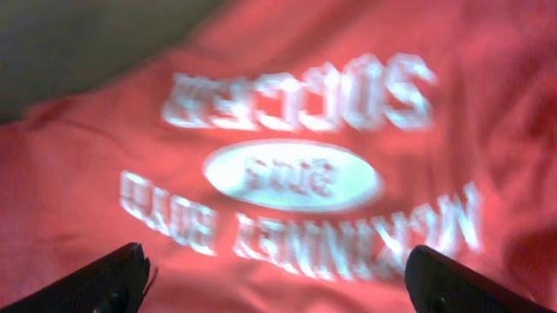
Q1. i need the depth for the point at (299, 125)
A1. 24.2 centimetres

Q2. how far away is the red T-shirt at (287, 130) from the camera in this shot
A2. 24.4 centimetres

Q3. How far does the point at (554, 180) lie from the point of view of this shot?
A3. 20.2 centimetres

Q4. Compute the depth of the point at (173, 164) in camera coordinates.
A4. 26.6 centimetres

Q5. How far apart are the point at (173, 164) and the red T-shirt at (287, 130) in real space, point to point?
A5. 11.3 centimetres

